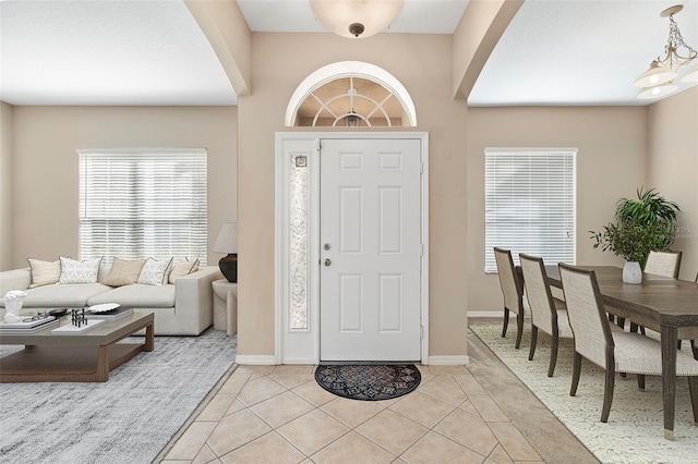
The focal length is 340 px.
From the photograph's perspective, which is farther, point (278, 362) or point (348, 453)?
point (278, 362)

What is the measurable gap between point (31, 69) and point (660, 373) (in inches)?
249

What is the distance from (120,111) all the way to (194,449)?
4.83 m

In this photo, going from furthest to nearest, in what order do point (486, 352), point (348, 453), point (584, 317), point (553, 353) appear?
point (486, 352)
point (553, 353)
point (584, 317)
point (348, 453)

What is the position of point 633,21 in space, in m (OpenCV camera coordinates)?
(2.46, -1.83, 2.93)

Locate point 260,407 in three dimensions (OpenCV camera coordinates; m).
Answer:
(-0.63, 1.25, 2.40)

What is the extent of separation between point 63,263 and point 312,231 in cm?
368

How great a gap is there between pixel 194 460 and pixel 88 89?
4.63 meters

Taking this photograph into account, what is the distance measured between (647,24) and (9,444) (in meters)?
5.62

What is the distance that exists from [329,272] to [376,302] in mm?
519

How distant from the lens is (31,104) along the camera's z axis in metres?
4.81

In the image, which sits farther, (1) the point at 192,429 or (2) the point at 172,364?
(2) the point at 172,364

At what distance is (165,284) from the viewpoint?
4.31 m

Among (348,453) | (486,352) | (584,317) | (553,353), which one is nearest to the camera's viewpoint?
(348,453)

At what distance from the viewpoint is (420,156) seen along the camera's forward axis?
3.14m

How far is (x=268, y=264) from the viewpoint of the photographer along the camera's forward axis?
3.16 metres

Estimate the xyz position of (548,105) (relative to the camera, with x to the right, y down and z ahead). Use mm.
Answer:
(2813, -1796, 4781)

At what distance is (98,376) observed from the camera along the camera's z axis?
2734 mm

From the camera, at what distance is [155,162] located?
16.1ft

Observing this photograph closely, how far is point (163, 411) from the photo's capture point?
7.67 ft

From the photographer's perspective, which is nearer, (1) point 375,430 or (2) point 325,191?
(1) point 375,430

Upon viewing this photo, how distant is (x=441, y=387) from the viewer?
107 inches

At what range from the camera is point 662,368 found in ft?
6.59
